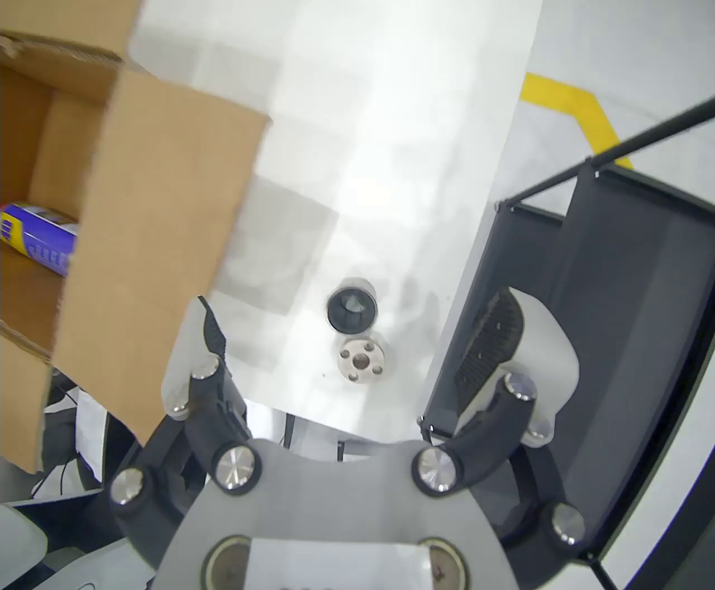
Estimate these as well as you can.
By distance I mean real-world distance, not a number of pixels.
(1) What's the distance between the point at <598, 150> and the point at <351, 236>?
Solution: 108.6 cm
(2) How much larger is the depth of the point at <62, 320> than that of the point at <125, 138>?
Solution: 3.3 cm
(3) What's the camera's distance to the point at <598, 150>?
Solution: 82.9 cm
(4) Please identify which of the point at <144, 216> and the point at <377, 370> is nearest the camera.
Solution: The point at <144, 216>
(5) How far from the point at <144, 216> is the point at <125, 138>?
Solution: 5.2 cm
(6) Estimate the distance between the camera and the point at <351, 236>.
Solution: 31.8 cm
